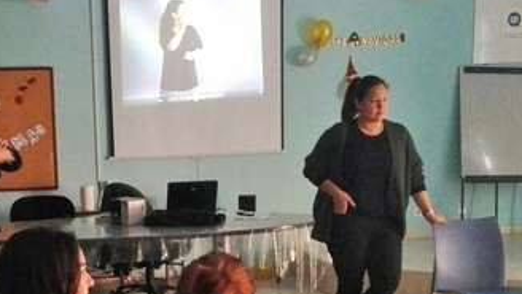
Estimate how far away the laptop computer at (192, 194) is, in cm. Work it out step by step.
Opposite edges: (166, 194), (218, 196)
Actual size ≈ 28.4 cm
Size in pixels = sqrt((218 - 166)^2 + (196 - 194)^2) = 52 px
Focal length ≈ 850 px
Depth = focal length * actual size / size in pixels = 850 * 28.4 / 52 = 464.2 cm
